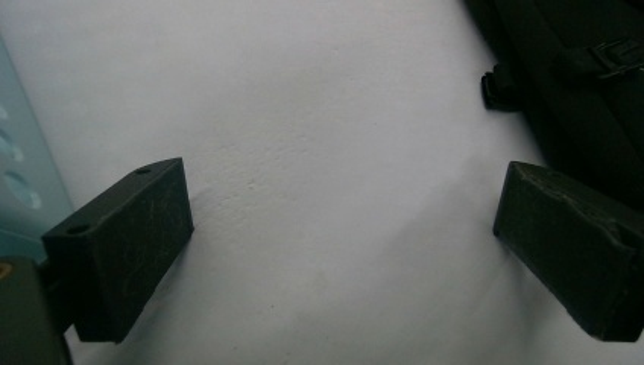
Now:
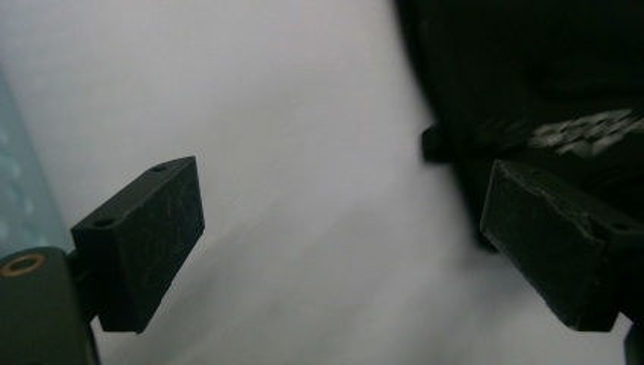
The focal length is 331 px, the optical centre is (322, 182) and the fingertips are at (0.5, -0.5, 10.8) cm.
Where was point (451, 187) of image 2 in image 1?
[525, 136]
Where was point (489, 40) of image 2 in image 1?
out of view
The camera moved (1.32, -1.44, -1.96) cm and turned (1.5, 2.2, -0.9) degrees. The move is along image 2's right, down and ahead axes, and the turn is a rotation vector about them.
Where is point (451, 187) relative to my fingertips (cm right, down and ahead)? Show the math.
Same point in image 1: (525, 136)
Lens distortion: small
With the camera's turn undone = (525, 136) rotated by (-1.5, -2.2, 0.9) degrees = (508, 149)
Disparity in x = 508 − 451 = 57 px
Pixels from centre = 508 − 322 = 186 px
Depth = (focal length × move right − pixels from centre × move ahead) ÷ disparity = (331 × 1.32 − 186 × (-1.96)) ÷ 57 = (436.92 − (-364.56)) ÷ 57 = 801.48 ÷ 57 = 14.1 cm
Right of the camera = (x − centre x) × depth ÷ focal length = (451 − 322) × 14.1 ÷ 331 = 5.5 cm
Down from the camera = (y − centre y) × depth ÷ focal length = (187 − 182) × 14.1 ÷ 331 = 0.2 cm
Offset = (right, down, depth) − fingertips = (5.5, 0.2, 14.1) − (0.5, -0.5, 10.8) = (5.0, 0.7, 3.3) cm
Between the fingers? no
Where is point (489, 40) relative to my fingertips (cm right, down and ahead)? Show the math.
Same point in image 1: out of view, so can't triangulate
Estimated depth ≈ 17.3 cm
Right of the camera ≈ 8.9 cm
Down from the camera ≈ -7.5 cm
Offset = (right, down, depth) − fingertips = (8.9, -7.5, 17.3) − (0.5, -0.5, 10.8) = (8.4, -7.0, 6.5) cm
Between the fingers? no
